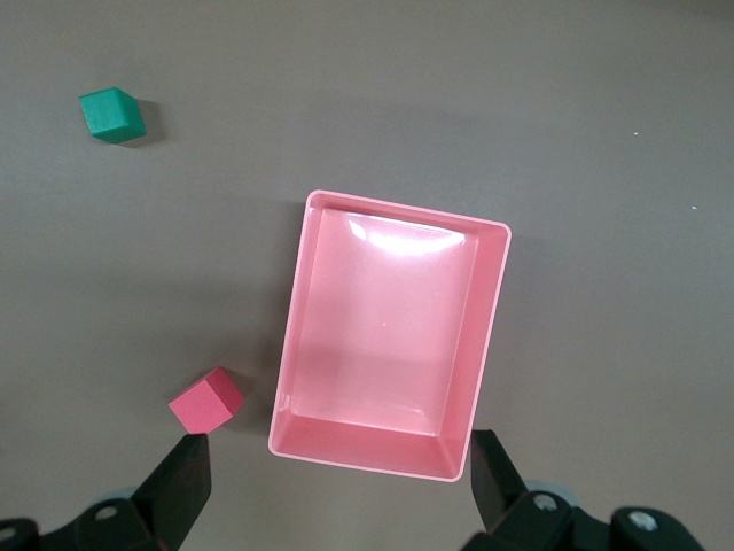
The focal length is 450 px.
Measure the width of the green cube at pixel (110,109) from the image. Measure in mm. 64mm
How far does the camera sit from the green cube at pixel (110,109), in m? 0.541m
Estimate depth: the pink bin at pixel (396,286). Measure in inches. 24.2in
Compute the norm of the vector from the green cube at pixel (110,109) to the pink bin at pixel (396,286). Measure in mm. 424mm
